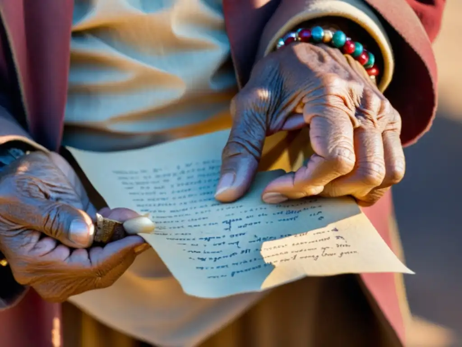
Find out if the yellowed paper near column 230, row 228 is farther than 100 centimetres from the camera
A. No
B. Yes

A

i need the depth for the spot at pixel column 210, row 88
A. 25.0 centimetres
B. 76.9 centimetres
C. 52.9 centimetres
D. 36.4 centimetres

C

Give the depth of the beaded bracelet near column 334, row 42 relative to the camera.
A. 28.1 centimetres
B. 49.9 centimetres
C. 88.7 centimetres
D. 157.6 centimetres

B

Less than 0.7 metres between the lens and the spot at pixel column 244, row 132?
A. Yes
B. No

A

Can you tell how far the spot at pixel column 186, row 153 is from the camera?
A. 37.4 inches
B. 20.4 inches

B

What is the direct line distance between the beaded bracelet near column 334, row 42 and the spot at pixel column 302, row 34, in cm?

2.1 centimetres

